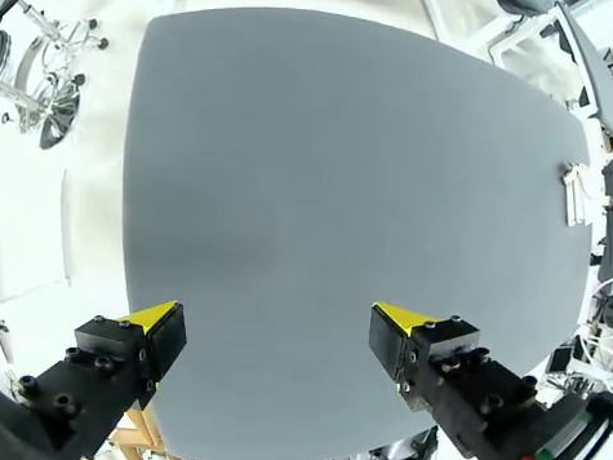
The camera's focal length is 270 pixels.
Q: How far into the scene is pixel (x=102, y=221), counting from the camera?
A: 928 millimetres
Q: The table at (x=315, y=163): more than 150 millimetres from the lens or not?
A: yes
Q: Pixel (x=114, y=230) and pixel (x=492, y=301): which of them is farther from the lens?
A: pixel (x=114, y=230)
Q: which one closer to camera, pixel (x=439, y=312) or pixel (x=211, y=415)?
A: pixel (x=211, y=415)
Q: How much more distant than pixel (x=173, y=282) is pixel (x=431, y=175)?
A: 58 millimetres
